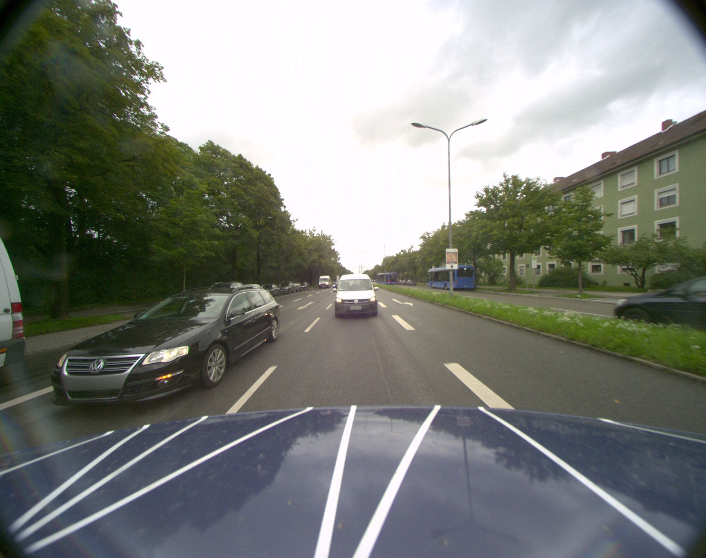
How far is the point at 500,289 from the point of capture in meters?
31.8

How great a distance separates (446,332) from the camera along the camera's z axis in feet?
24.1

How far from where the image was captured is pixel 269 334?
20.3 ft

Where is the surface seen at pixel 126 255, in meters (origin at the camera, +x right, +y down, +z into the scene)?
(-16.56, -1.88, 18.01)

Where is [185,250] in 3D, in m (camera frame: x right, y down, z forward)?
(-10.88, -1.99, 15.99)

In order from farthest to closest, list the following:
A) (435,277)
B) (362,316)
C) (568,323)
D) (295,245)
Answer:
(435,277)
(295,245)
(362,316)
(568,323)

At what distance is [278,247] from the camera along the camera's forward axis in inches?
898

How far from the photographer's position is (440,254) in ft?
133

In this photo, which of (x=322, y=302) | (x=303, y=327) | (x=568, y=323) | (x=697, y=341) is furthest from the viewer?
(x=322, y=302)

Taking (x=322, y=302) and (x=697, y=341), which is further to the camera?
(x=322, y=302)

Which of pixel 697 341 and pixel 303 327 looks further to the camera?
pixel 303 327

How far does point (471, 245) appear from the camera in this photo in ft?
94.8

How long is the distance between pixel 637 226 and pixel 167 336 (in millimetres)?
37659

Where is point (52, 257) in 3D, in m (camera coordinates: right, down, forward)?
(-11.66, -0.92, 9.58)

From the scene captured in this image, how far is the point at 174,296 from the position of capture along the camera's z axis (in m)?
23.5

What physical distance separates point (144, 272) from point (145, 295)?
6.15 feet

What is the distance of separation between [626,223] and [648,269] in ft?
16.8

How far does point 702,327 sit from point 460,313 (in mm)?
6093

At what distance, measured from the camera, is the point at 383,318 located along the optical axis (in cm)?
1051

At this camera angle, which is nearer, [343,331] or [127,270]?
[343,331]

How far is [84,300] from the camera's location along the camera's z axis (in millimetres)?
15942

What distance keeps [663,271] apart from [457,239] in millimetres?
18082

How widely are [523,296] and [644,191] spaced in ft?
52.4
